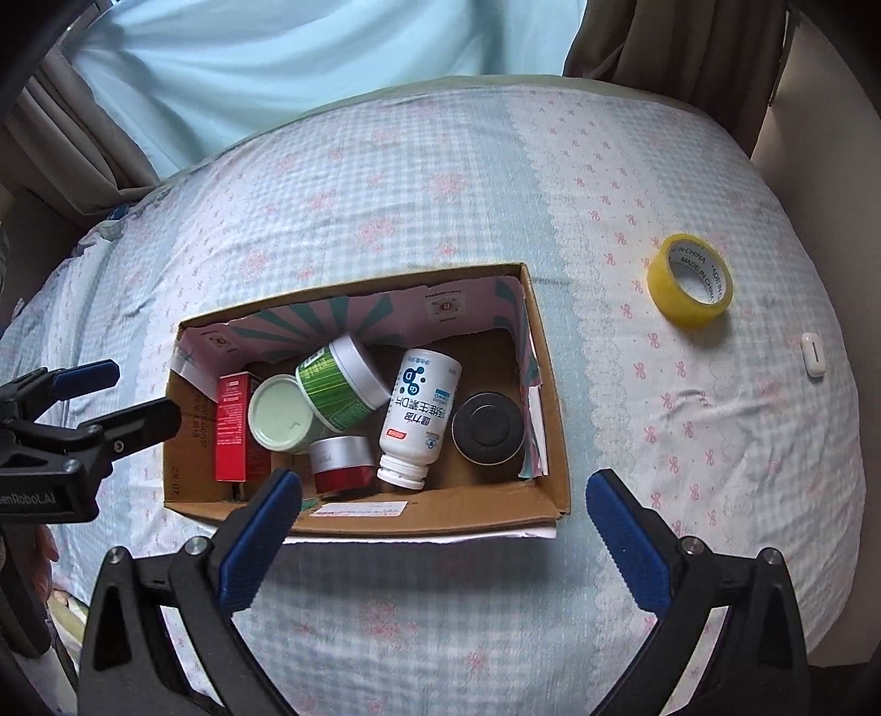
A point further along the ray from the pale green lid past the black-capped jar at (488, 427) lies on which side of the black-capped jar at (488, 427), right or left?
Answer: Right
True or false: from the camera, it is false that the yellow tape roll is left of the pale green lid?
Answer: True
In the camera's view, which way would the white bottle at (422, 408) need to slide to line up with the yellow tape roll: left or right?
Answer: Right
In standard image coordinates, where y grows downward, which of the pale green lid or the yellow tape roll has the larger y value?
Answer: The pale green lid
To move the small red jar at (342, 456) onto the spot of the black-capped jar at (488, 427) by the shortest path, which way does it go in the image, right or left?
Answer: Right
